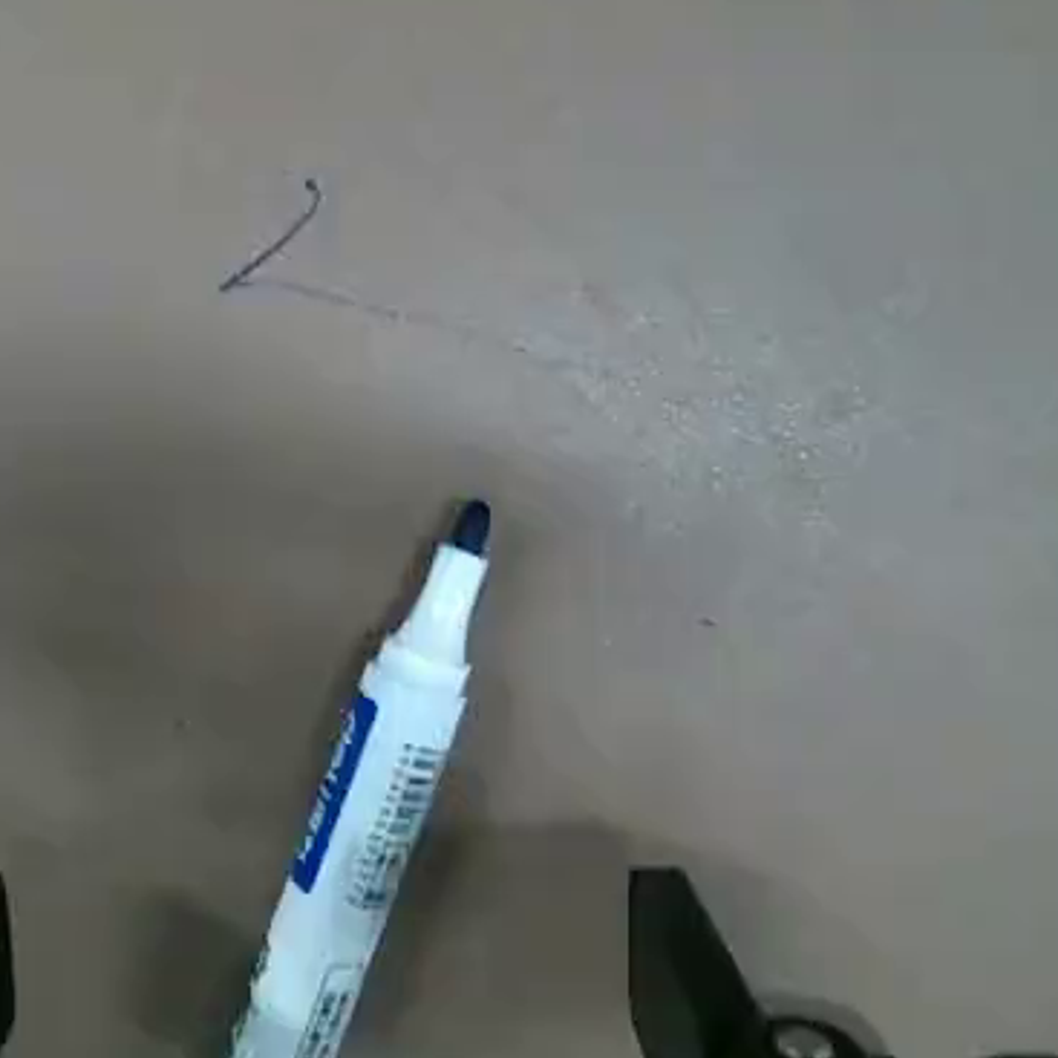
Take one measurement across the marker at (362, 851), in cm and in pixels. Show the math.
Real size ≈ 1.4 cm
Opposite edges: (307, 832), (405, 867)
Apparent size = √((405 − 307)² + (867 − 832)²) = 104 px
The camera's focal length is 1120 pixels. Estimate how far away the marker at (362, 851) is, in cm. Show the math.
Depth = focal length × real size / apparent size = 1120 × 1.4 / 104 = 15.1 cm
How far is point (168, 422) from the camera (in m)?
0.16
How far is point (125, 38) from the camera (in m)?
0.16
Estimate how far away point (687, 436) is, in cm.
15.9
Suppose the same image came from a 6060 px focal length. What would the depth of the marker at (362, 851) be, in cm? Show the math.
Depth = focal length × real size / apparent size = 6060 × 1.4 / 104 = 81.6 cm
